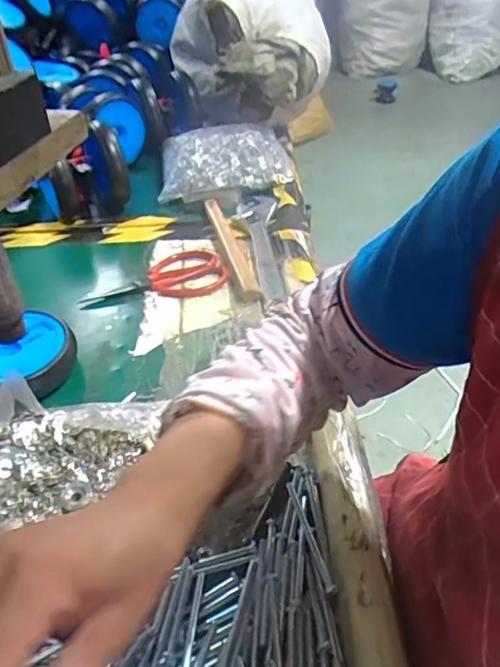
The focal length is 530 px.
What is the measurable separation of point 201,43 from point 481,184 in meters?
0.907

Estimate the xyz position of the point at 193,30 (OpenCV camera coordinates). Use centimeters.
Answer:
(-10.7, -57.6, 100.8)

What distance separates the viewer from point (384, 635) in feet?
1.176

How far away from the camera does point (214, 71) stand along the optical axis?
1.017 m

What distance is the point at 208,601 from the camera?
389 mm

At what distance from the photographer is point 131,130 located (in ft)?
3.218

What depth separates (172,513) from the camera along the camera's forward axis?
259 millimetres

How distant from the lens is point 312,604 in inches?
14.64

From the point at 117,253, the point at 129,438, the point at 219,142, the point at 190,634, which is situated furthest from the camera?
the point at 219,142

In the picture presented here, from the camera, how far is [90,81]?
1021 mm

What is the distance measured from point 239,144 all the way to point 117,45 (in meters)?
0.468

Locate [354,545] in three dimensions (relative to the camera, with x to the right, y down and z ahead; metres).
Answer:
(0.079, 0.159, 0.400)

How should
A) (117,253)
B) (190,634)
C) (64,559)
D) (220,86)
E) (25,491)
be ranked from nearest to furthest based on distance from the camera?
(64,559) < (190,634) < (25,491) < (117,253) < (220,86)

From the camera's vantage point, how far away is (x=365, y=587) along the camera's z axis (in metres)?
0.377

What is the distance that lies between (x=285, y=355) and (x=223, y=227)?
0.477 m

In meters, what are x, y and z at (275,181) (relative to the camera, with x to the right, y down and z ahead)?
(0.044, -0.258, 0.899)

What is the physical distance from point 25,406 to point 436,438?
3.550 feet

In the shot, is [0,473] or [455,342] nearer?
[455,342]

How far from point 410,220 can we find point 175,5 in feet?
4.090

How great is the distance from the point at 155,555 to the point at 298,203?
0.715 meters

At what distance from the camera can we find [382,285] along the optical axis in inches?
12.98

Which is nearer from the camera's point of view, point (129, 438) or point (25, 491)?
point (25, 491)

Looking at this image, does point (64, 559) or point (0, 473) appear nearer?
point (64, 559)
